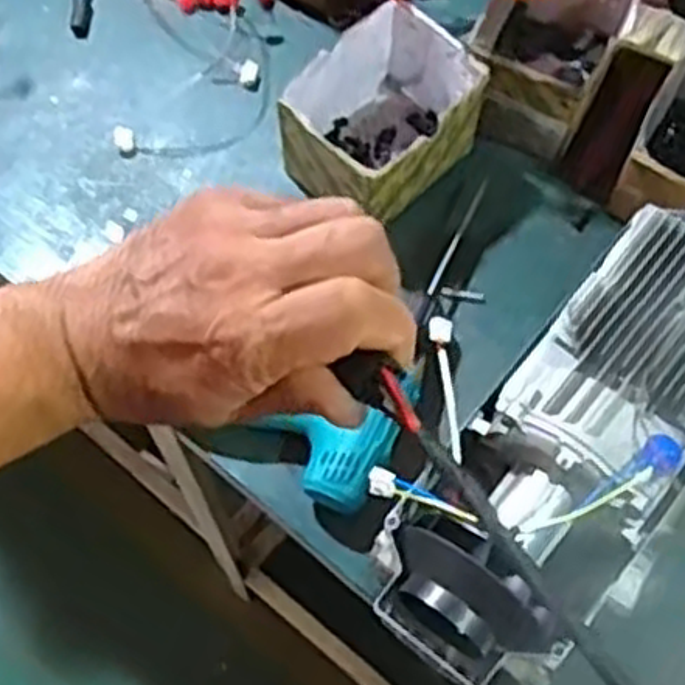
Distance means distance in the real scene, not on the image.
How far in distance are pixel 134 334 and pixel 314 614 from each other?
1.077m

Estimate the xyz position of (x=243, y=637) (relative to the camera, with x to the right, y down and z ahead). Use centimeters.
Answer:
(-14.1, 41.8, 144.0)

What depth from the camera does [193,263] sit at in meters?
0.382

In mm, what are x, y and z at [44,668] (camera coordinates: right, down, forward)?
(-426, 465, 1454)

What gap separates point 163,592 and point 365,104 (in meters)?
0.806

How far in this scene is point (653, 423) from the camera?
632 mm

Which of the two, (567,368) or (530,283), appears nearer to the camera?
(567,368)

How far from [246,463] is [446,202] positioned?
29.3cm

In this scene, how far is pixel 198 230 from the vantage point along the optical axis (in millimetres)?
387

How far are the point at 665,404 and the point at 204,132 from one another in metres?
0.499

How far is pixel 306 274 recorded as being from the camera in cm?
37.1

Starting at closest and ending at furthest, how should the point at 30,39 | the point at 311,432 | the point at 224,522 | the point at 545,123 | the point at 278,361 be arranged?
the point at 278,361, the point at 311,432, the point at 545,123, the point at 30,39, the point at 224,522

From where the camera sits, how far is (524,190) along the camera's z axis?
90.3 centimetres

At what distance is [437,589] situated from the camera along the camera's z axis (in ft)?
2.018

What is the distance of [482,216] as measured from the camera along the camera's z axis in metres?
0.888

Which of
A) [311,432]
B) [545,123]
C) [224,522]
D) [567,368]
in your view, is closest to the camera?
[567,368]

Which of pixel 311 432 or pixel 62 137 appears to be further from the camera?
pixel 62 137

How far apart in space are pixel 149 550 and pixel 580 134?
2.805ft

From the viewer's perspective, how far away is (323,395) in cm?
37.1

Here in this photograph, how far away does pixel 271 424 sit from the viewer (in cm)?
79.5

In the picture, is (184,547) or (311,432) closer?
(311,432)

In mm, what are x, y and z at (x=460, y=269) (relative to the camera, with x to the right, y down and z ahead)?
(99, -61, 879)

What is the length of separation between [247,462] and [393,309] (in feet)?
1.511
